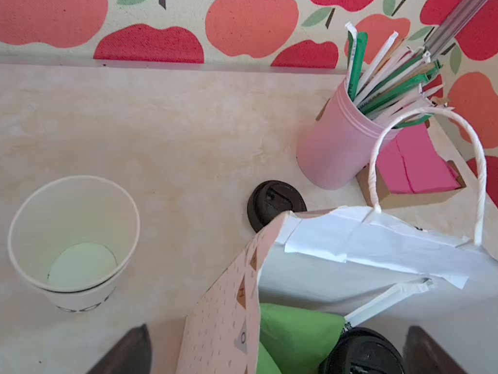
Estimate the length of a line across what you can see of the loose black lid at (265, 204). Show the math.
Real size ≈ 8.2 cm
Edges: (247, 212), (297, 191)
Size in the image = √((297 − 247)² + (212 − 191)²) = 54 px
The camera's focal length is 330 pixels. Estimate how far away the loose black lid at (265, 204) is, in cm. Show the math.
Depth = focal length × real size / size in the image = 330 × 8.2 / 54 = 50.1 cm
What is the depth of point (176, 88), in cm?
54.0
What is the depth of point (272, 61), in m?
0.658
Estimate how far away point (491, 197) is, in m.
0.809
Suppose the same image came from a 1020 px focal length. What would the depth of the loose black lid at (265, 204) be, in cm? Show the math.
Depth = focal length × real size / size in the image = 1020 × 8.2 / 54 = 154.9 cm
